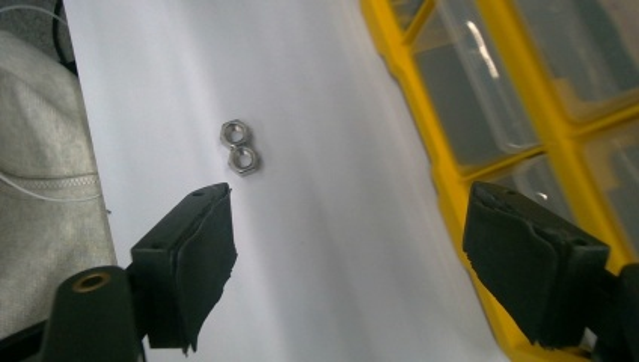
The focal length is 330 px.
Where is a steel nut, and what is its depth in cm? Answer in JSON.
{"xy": [235, 131], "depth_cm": 25.8}
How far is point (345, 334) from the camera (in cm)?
23.5
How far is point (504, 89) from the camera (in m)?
0.175
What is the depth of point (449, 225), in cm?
25.7
